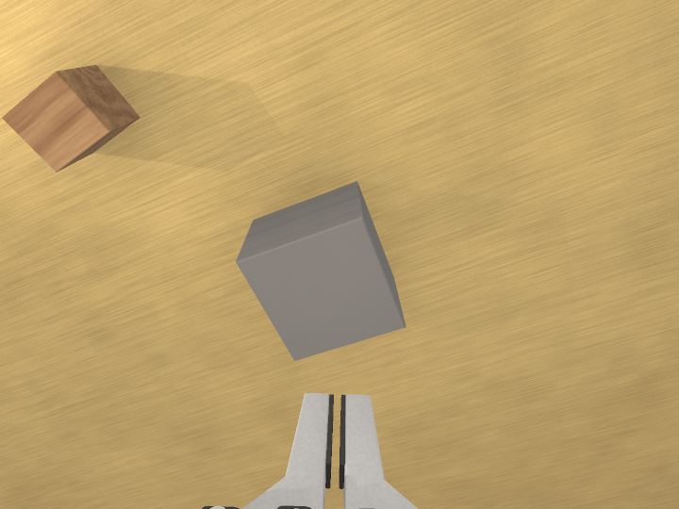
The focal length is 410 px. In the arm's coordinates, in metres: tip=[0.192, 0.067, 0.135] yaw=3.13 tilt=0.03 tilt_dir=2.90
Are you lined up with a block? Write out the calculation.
Block: pixel (322, 273)
Going straight down, the gripper lands at: (335, 283)
Offset right in the picture: about -0.006 m
Offset up in the picture: about 0.004 m
Picture right, in the arm's axes = (cos(yaw), sin(yaw)) = (cos(3.13), sin(3.13)) = (-1.000, 0.012)
Picture up, in the arm's axes = (-sin(yaw), cos(yaw)) = (-0.012, -1.000)
Move = offset right * picture right + offset up * picture up = -0.006 * (-1.000, 0.012) + 0.004 * (-0.012, -1.000) = (0.006, -0.004) m
Target = tip + move = (0.192, 0.067) + (0.006, -0.004) = (0.198, 0.063) m
Length of the move = sqrt(0.006^2 + (-0.004)^2) = 0.007 m
Lined up (within 0.02 m)? 0.007 < 0.02, so yes
